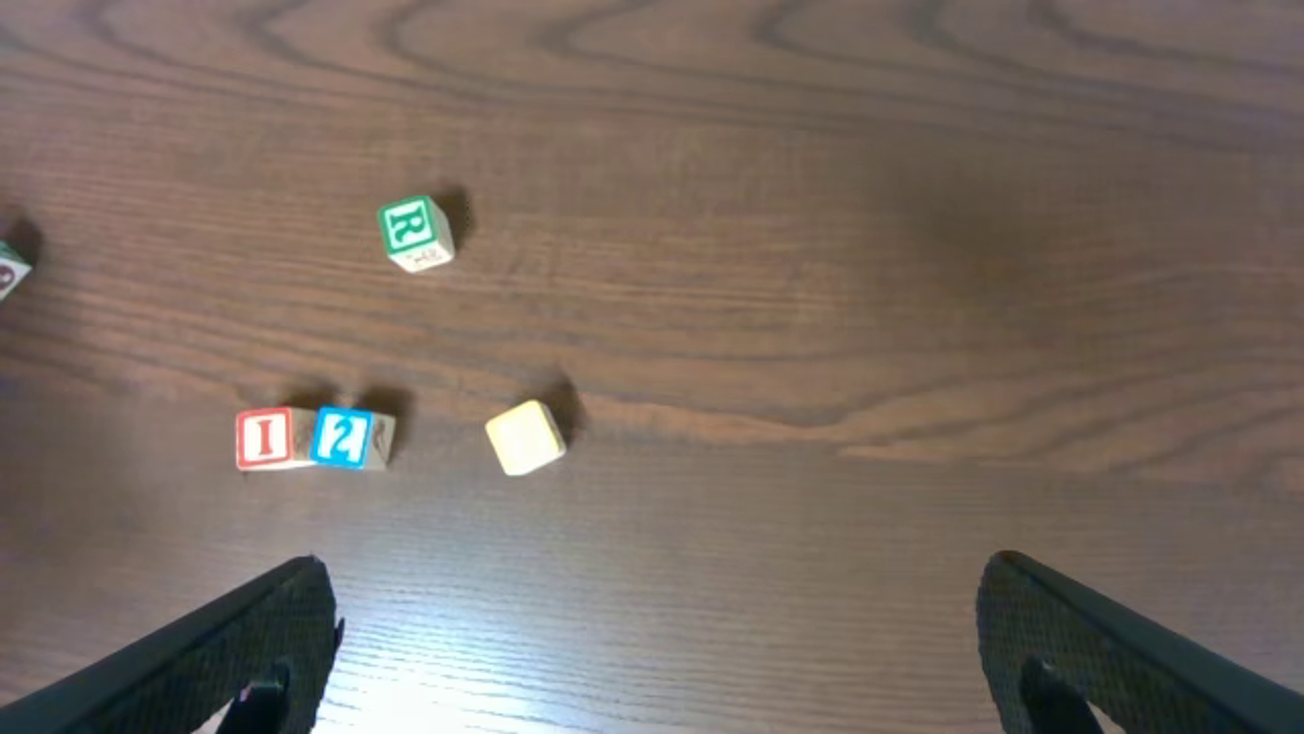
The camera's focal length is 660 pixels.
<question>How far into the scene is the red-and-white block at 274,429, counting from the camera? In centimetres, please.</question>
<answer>Around 34.9 cm.</answer>
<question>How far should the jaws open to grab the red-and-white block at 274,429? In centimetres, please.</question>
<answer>Around 3.7 cm.</answer>
